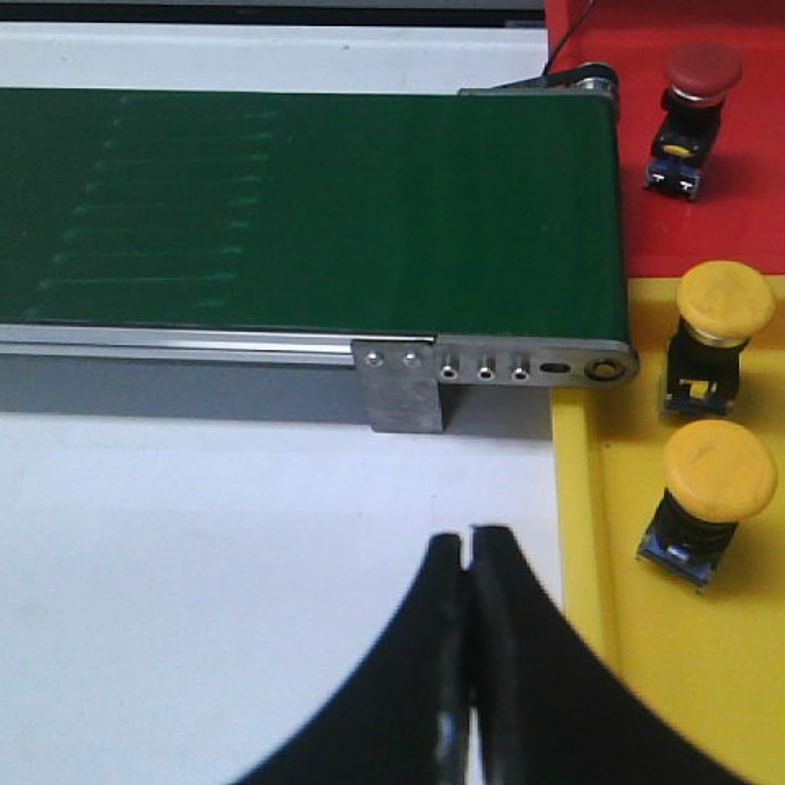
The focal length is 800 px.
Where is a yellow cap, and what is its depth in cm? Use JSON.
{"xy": [722, 473], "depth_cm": 27.2}
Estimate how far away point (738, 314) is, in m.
0.31
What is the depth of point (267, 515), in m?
0.35
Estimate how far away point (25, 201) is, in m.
0.36
